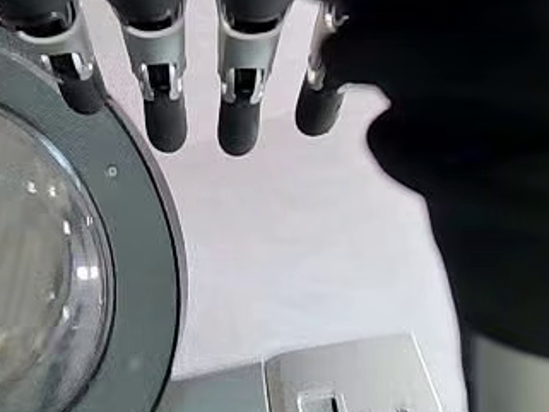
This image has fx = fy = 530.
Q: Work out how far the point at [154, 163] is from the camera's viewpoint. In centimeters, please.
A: roughly 37.3 centimeters
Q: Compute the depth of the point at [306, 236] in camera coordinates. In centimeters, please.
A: roughly 112.9 centimeters
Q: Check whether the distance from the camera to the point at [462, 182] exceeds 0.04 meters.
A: yes
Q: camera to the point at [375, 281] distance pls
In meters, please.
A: roughly 1.031 meters
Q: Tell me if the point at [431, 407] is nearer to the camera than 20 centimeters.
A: no
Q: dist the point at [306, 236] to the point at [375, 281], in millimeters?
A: roughly 174 millimeters
